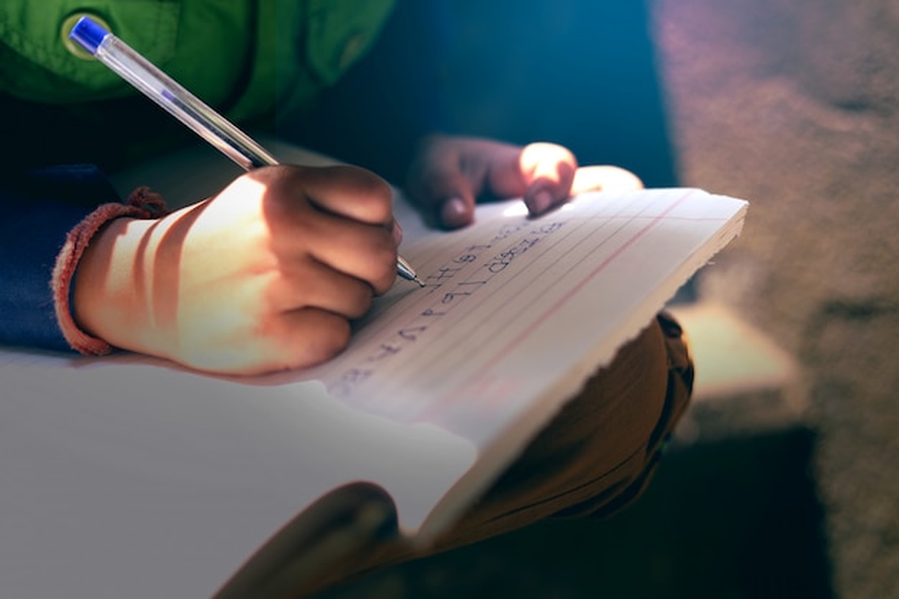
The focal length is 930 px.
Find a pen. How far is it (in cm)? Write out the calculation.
Pixel: (181, 105)
Opposite edges: (75, 25), (422, 283)
Apparent size = sqrt((422 - 75)^2 + (283 - 25)^2) = 432 px
True size ≈ 13.5 cm
Distance from the camera = focal length * true size / apparent size = 930 * 13.5 / 432 = 29.1 cm
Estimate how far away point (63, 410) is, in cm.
28.8
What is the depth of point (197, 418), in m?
0.27
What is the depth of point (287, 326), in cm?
27.0
